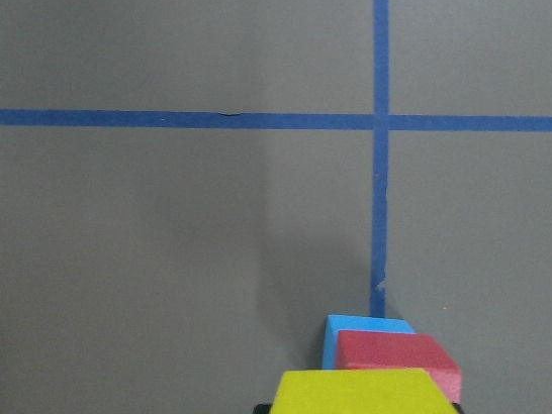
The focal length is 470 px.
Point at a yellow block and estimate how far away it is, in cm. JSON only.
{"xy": [402, 391], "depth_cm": 14.5}
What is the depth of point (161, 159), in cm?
27.9
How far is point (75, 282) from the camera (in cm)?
27.4
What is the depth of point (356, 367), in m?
0.203
